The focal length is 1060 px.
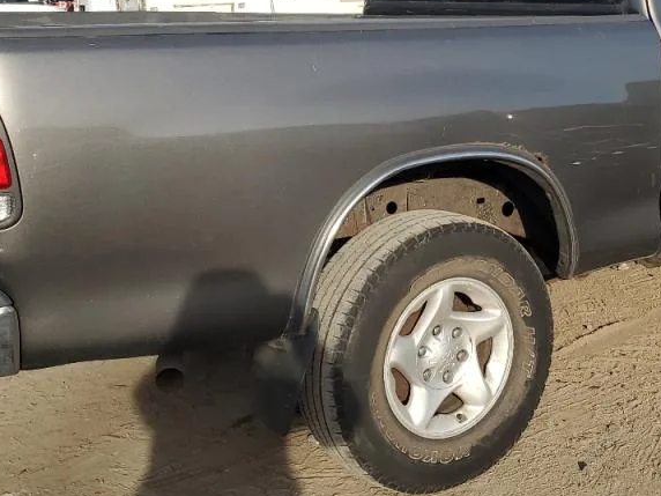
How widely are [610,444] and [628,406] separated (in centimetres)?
33

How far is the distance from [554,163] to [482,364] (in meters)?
0.70

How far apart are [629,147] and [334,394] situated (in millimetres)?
1321

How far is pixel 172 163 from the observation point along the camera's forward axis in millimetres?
2801

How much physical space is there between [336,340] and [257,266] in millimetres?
313

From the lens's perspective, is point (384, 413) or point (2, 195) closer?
point (2, 195)

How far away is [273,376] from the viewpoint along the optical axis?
323 centimetres

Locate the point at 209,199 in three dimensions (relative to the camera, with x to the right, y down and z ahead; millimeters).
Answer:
(-312, -130, 2871)

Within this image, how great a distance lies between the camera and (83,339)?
2.90 meters

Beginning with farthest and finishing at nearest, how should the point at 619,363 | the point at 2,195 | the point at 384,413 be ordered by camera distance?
1. the point at 619,363
2. the point at 384,413
3. the point at 2,195

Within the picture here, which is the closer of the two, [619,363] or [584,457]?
[584,457]

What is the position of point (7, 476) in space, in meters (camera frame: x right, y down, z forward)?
(-1.06, 0.76, 3.78)

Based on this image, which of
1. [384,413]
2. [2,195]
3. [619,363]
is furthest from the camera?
[619,363]

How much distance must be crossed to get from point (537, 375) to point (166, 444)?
4.41ft

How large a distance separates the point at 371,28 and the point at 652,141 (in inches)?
44.7

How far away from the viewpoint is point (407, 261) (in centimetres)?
314

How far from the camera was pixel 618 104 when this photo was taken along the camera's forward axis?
347 cm

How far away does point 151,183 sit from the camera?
280 centimetres

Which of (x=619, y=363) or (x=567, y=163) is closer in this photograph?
(x=567, y=163)

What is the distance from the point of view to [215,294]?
2.99 metres

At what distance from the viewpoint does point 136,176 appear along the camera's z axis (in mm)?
2779

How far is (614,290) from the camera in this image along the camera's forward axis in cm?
517

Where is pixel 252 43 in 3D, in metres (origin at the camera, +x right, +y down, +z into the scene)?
(-0.21, -0.55, 2.89)
